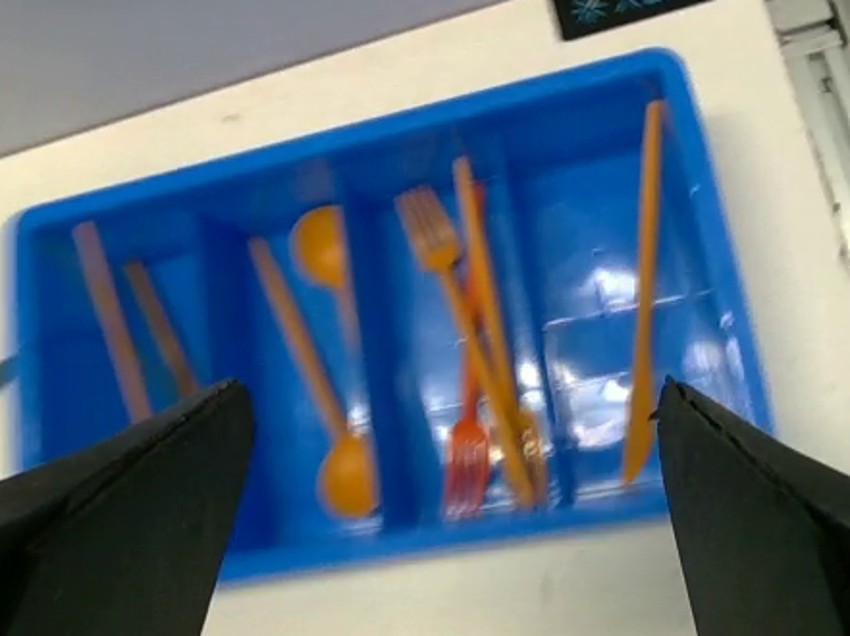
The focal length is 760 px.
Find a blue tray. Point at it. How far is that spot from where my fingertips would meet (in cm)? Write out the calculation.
Where the fingertips would meet: pixel (454, 398), depth ≈ 14.9 cm
Blue tray: pixel (552, 143), depth ≈ 39.5 cm
Ahead = object depth - fingertip depth = 39.5 - 14.9 = 24.6 cm
Right of the fingertips ≈ 4.1 cm
Down from the fingertips ≈ -10.6 cm
Total distance = √(ahead² + right² + down²) = √(24.6² + 4.1² + (-10.6)²) = 27.1 cm
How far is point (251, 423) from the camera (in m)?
0.150
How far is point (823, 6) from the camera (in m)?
0.434
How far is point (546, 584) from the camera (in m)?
0.387
